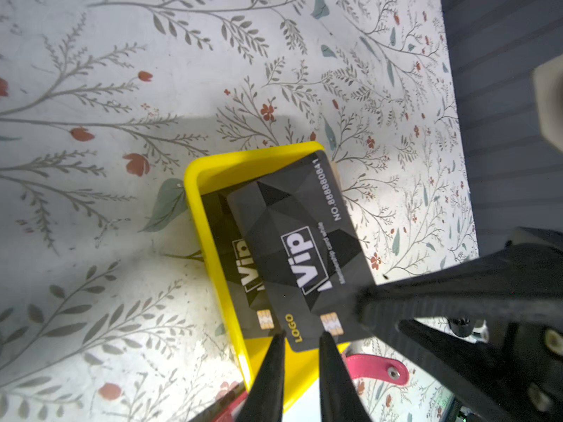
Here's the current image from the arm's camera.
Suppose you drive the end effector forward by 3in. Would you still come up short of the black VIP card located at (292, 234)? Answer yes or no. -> no
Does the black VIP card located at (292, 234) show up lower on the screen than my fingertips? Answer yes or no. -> no
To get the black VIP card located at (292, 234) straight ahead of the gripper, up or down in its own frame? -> up
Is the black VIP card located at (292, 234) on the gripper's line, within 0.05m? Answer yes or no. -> yes
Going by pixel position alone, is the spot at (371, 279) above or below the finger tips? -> above
